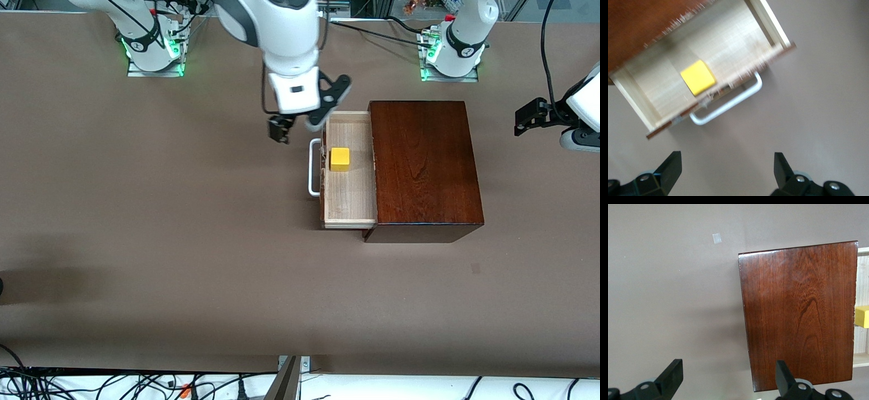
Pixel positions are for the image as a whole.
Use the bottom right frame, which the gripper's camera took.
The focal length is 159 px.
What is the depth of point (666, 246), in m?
0.52
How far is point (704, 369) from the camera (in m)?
0.62
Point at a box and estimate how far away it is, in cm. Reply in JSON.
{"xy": [799, 314], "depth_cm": 36.3}
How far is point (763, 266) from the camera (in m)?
0.34
